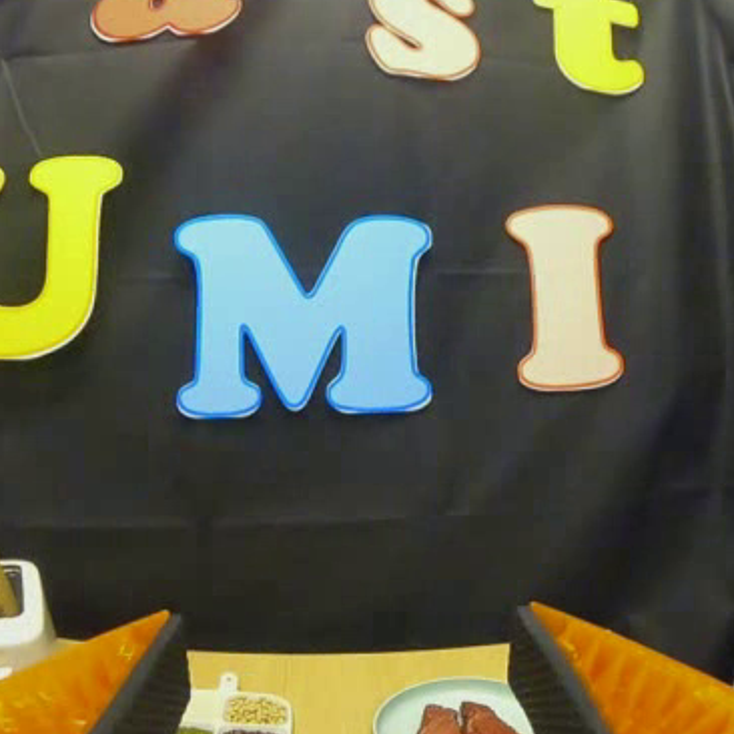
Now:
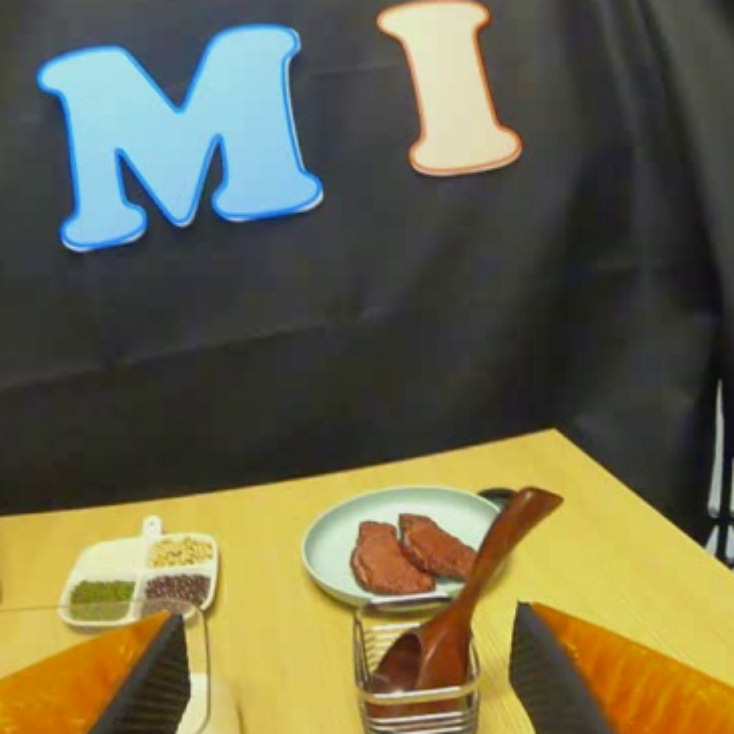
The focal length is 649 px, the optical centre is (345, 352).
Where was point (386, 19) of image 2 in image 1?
[514, 221]
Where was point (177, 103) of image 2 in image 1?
[307, 288]
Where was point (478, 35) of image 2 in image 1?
[599, 247]
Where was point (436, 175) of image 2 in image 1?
[539, 390]
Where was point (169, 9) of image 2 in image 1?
[309, 178]
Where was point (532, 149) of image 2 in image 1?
[632, 371]
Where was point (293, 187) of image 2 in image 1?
[405, 388]
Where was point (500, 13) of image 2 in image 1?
[622, 223]
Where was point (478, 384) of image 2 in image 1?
[547, 586]
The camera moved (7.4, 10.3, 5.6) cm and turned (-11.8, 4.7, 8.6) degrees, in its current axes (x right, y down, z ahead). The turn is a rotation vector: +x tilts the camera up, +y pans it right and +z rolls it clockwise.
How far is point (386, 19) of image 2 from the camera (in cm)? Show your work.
In image 1: (514, 221)
Lens distortion: too large to triangulate
Estimated depth: about 80.0 cm
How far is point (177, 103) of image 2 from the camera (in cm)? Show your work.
In image 1: (307, 288)
Lens distortion: too large to triangulate
Estimated depth: about 75.9 cm
